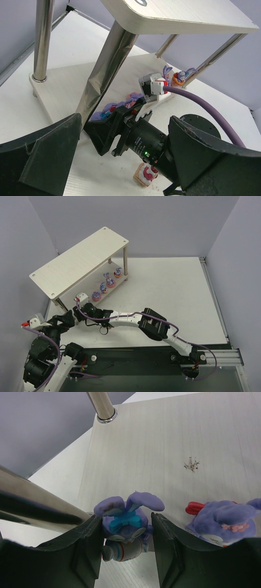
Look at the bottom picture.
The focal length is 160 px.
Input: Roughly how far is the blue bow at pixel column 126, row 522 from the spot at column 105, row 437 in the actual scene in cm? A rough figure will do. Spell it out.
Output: Fourteen centimetres.
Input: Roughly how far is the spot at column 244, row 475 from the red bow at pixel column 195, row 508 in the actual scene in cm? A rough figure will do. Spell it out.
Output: Seven centimetres.
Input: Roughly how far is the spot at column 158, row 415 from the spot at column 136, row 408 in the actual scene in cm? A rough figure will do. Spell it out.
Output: Four centimetres.
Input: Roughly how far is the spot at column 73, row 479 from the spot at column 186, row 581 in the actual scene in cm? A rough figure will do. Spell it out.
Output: Twenty-six centimetres.
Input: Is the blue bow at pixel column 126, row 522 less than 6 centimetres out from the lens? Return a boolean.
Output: False
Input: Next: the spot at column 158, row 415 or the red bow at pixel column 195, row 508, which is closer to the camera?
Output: The red bow at pixel column 195, row 508.
